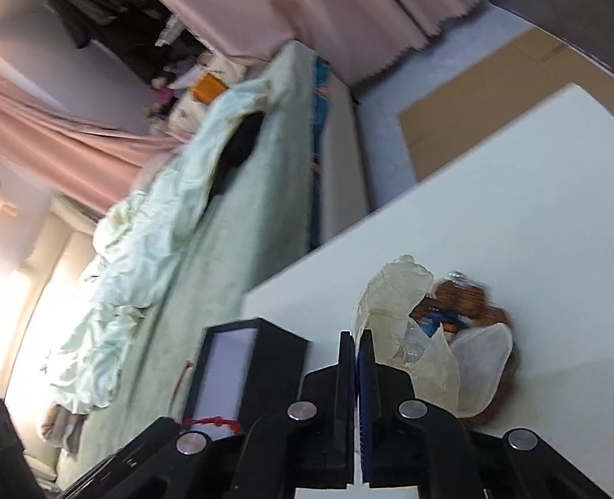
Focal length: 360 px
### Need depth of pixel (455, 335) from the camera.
18.3 centimetres

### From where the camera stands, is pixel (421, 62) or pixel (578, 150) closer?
pixel (578, 150)

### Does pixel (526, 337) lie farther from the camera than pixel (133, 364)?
nope

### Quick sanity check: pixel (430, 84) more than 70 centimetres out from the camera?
yep

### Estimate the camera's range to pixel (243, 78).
162.6 centimetres

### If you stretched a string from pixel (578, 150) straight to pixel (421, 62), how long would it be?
148.0 centimetres

